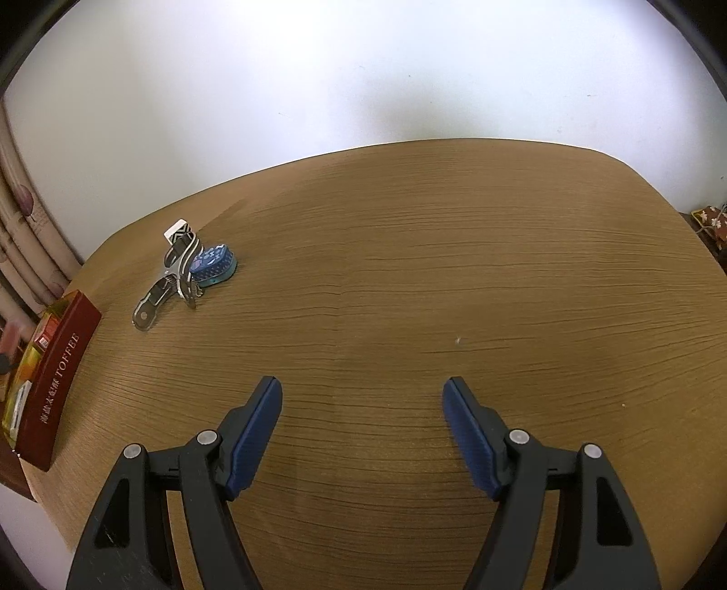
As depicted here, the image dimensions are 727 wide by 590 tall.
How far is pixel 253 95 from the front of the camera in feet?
1.06

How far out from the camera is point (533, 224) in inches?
8.19

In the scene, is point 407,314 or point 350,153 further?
point 350,153

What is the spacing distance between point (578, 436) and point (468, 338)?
0.09 m

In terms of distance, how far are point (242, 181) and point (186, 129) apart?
6.19 inches

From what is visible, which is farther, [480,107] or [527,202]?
[480,107]

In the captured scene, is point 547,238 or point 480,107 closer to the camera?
point 547,238

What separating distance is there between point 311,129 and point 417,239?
308 mm

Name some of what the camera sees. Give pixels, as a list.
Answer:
- metal clip [175, 277]

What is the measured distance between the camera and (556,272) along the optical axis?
171mm

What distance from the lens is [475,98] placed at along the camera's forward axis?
1.059 ft

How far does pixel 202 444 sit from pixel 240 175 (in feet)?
1.64

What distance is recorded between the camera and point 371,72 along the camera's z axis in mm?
304

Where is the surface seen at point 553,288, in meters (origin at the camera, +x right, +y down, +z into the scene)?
(0.135, -0.015, 0.164)

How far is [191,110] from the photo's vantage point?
32.1cm

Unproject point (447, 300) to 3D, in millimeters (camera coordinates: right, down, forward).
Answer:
(57, -6, 180)

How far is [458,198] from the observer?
0.25 metres

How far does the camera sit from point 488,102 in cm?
32.4
